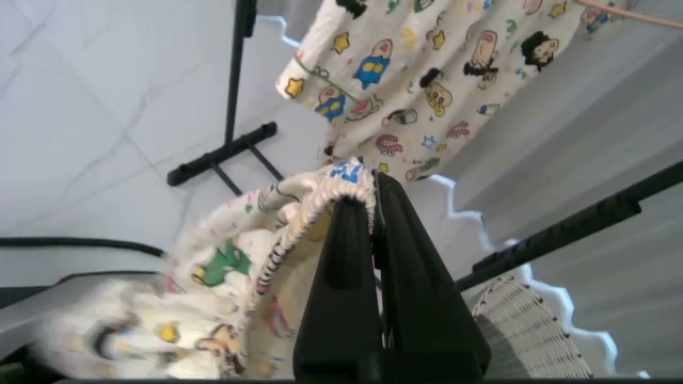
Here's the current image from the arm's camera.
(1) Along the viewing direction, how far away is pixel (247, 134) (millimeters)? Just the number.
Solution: 1134
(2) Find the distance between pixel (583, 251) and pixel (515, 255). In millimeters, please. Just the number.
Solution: 740
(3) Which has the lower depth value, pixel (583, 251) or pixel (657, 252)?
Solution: pixel (657, 252)
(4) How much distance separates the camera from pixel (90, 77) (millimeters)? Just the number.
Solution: 1077
